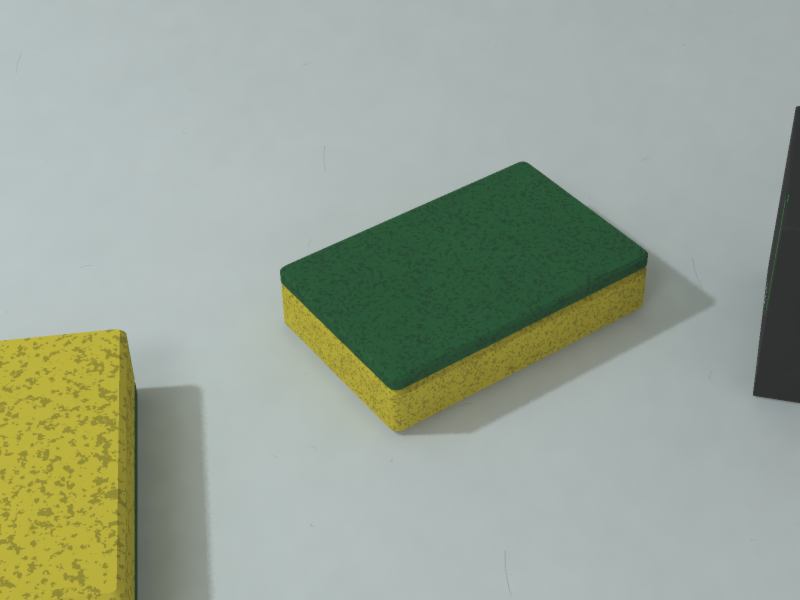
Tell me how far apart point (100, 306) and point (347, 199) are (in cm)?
10.8

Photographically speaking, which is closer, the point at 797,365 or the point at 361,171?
the point at 797,365

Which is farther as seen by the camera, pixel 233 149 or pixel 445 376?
pixel 233 149

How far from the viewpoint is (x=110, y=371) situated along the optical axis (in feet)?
1.61

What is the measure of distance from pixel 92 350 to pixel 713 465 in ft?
0.67

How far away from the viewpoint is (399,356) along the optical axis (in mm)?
498

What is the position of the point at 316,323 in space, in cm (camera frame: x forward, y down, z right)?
(52.4, 0.8, -2.8)

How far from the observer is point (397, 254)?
53.9cm

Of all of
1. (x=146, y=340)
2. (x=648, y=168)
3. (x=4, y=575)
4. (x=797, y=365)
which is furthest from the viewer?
(x=648, y=168)

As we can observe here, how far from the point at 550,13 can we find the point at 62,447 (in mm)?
350

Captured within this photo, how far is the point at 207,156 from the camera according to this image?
63.1cm

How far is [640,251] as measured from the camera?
53.7 centimetres

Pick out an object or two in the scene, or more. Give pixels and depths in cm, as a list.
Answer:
- sponge [461,292]: 52.2 cm

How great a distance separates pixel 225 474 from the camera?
1.625 feet

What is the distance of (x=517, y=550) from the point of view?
0.47 meters

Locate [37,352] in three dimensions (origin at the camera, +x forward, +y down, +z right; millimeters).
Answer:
(498, 17, -117)

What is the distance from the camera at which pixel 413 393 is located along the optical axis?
1.636 ft

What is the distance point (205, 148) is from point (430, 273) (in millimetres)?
149
